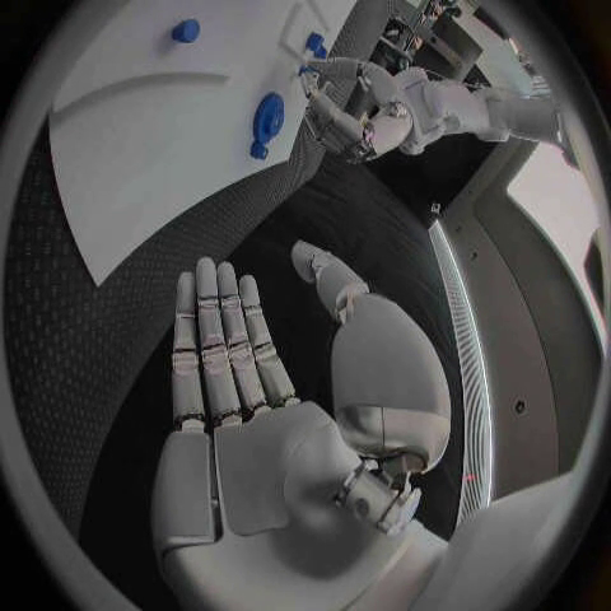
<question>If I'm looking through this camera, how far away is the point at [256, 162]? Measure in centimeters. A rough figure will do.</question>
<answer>24 centimeters</answer>
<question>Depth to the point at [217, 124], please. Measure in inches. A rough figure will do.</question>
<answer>5 inches</answer>
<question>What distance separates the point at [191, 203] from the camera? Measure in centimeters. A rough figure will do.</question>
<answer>16 centimeters</answer>
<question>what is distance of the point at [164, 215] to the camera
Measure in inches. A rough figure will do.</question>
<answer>5 inches</answer>
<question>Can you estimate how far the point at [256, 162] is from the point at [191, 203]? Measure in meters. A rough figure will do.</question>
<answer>0.13 meters</answer>
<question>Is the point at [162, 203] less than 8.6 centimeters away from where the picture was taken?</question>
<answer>no</answer>
